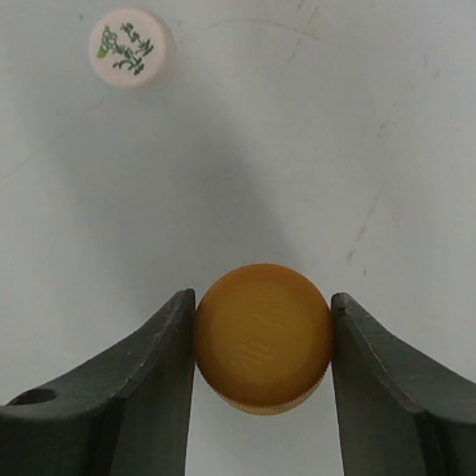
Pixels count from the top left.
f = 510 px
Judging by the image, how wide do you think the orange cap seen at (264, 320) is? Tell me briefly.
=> Something like 3.6 centimetres.
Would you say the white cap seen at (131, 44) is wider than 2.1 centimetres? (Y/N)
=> Y
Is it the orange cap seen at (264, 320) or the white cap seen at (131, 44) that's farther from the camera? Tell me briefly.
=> The white cap is deeper.
